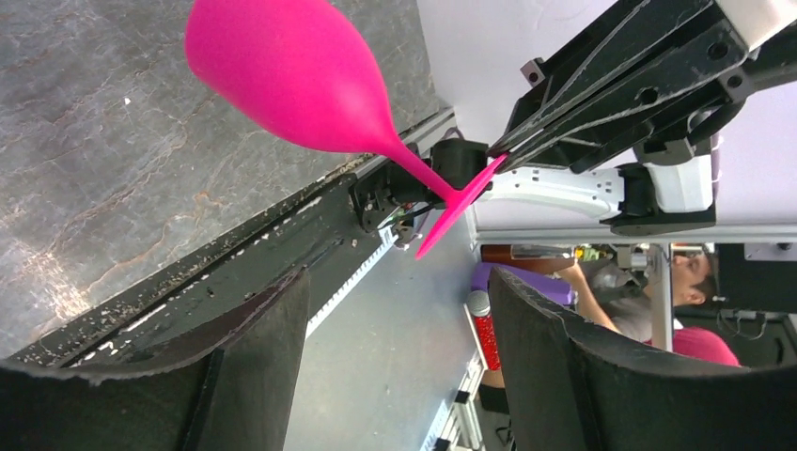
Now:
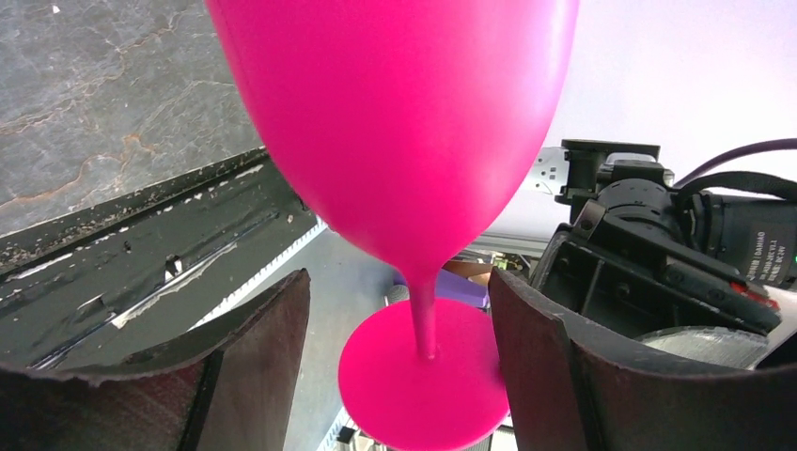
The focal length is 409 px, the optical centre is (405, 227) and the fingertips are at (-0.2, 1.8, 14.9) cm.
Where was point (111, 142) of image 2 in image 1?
[184, 202]
